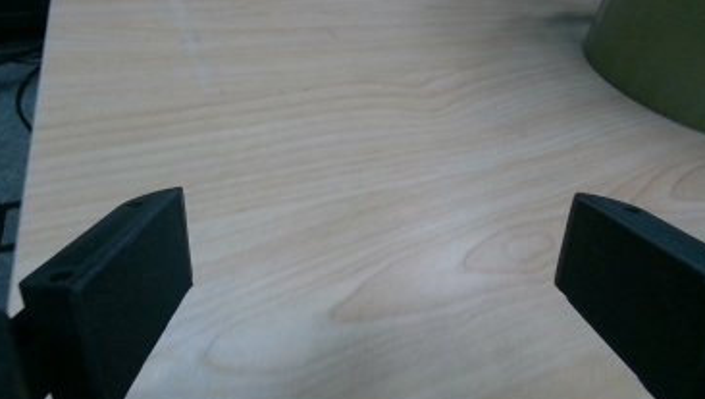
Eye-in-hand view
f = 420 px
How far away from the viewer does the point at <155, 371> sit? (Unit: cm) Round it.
Estimated at 12 cm.
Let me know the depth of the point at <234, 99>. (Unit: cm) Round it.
I'd say 22 cm.
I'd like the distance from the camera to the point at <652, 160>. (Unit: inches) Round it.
Somewhere near 9 in.
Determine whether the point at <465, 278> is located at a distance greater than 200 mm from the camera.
No.
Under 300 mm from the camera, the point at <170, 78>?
Yes.
